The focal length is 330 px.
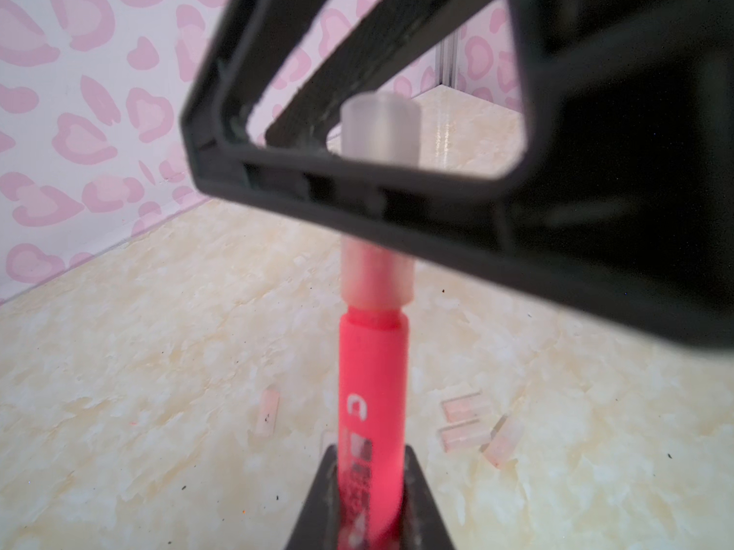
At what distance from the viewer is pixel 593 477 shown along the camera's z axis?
9.43 inches

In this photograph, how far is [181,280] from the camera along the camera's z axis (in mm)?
421

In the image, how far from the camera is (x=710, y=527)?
215 millimetres

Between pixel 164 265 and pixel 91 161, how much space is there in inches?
6.61

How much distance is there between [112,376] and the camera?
0.345 meters

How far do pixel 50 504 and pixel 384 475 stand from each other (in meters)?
0.369

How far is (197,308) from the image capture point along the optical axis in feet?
1.273

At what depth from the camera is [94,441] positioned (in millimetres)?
303

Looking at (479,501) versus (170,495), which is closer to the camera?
(479,501)

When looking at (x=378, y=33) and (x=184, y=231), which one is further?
(x=184, y=231)

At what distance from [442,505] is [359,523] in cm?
21.5

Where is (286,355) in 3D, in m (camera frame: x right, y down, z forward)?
(-0.082, 0.077, 0.334)

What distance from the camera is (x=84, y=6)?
37.4cm

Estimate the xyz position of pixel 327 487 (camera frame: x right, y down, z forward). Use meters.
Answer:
(-0.008, 0.042, 0.069)

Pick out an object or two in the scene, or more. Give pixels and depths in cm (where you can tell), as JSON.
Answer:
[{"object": "short clear plastic pen cap", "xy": [378, 274]}, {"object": "pale marbled tabletop", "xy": [114, 390], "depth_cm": 33.5}, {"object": "slim pink felt-tip pen", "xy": [370, 370]}]

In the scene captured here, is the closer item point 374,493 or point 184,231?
point 374,493

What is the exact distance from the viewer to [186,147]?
0.064 m

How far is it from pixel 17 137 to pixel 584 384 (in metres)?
0.665
